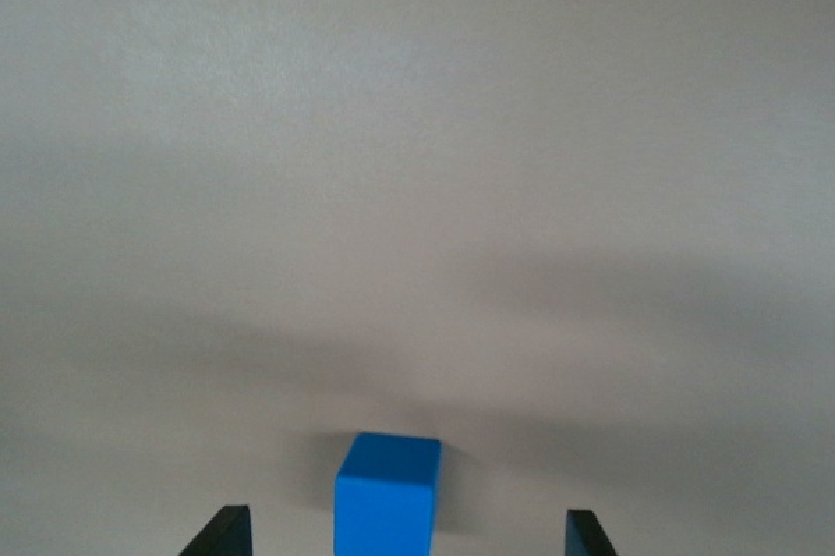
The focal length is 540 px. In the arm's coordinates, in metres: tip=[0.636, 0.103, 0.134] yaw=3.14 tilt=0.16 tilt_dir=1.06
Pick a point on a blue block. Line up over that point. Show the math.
Blue block: pixel (388, 477)
Spot straight below the gripper: (445, 375)
Gap right in the picture ≈ -0.026 m
Gap up in the picture ≈ -0.038 m
Picture right, in the arm's axes = (cos(yaw), sin(yaw)) = (cos(3.14), sin(3.14)) = (-1.000, 0.002)
Picture up, in the arm's axes = (-sin(yaw), cos(yaw)) = (-0.002, -1.000)
Move = gap right · picture right + gap up · picture up = -0.026 · (-1.000, 0.002) + (-0.038) · (-0.002, -1.000) = (0.026, 0.038) m
New position = tip + move = (0.636, 0.103) + (0.026, 0.038) = (0.662, 0.141) m
Length of the move = √(0.026² + 0.038²) = 0.046 m
Lined up already (within 0.02 m)? 0.046 ≥ 0.02, so no
